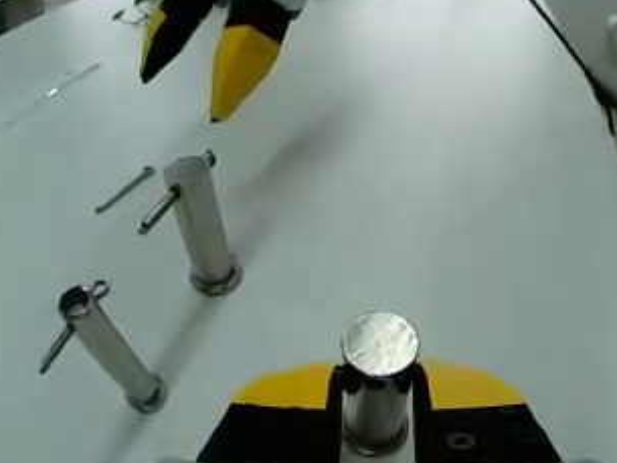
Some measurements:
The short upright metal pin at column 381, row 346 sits 4 inches from the camera.
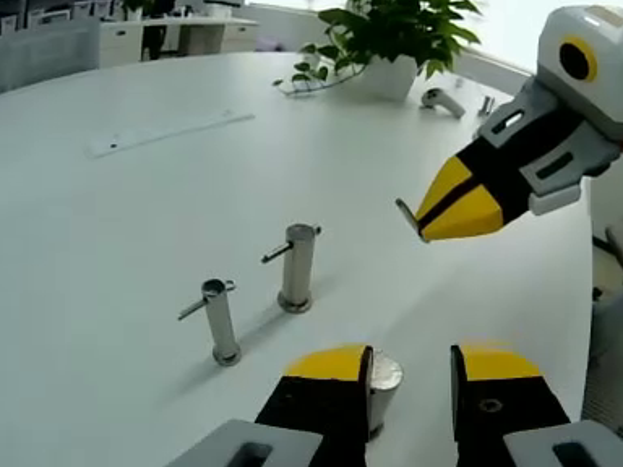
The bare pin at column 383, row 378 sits 6 inches from the camera.
